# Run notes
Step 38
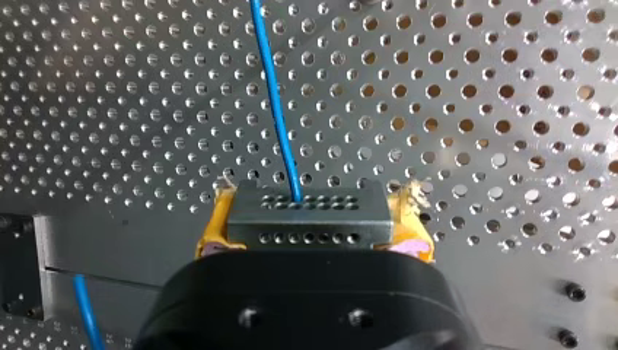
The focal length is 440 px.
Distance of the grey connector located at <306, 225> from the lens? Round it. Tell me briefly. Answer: 11 centimetres or so.
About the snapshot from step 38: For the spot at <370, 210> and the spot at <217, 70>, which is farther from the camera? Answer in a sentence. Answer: That would be the spot at <217, 70>.
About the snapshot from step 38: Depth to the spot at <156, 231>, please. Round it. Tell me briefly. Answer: Estimated at 35 centimetres.
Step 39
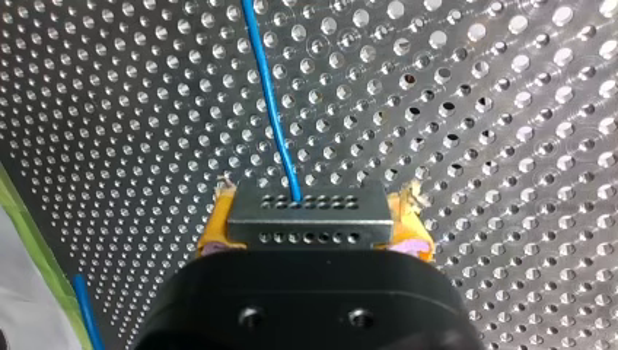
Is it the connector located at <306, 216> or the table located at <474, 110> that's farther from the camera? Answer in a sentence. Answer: The table sits farther back.
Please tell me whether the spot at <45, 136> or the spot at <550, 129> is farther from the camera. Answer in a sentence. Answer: The farther one is the spot at <45, 136>.
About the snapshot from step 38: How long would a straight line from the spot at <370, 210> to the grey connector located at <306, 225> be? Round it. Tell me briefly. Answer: 2 centimetres
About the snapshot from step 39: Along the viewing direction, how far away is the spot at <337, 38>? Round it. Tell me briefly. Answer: Estimated at 26 centimetres.
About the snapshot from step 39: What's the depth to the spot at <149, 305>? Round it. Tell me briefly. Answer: 48 centimetres or so.
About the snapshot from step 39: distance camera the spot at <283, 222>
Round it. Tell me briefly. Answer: Roughly 11 centimetres.
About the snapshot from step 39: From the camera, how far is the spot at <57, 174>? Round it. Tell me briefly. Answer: Somewhere near 42 centimetres.
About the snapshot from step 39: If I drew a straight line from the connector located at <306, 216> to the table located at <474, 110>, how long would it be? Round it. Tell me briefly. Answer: Estimated: 18 centimetres.
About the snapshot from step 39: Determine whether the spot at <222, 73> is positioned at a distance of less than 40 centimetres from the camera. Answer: Yes.
